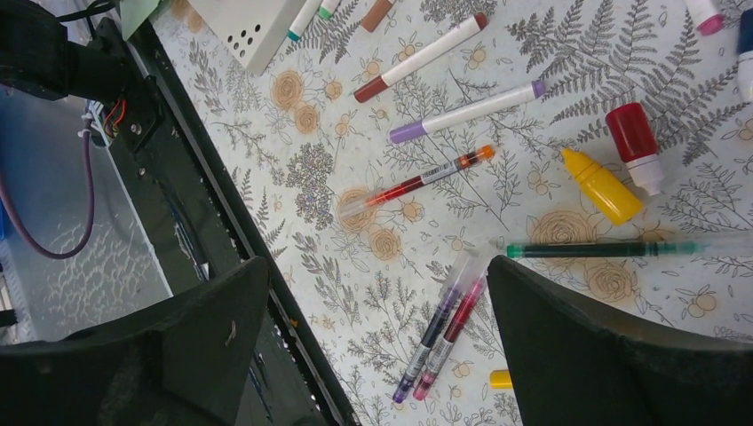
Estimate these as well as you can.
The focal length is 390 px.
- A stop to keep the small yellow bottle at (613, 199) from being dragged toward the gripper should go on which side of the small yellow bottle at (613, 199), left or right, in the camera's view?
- left
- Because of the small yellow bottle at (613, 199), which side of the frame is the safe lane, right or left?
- left
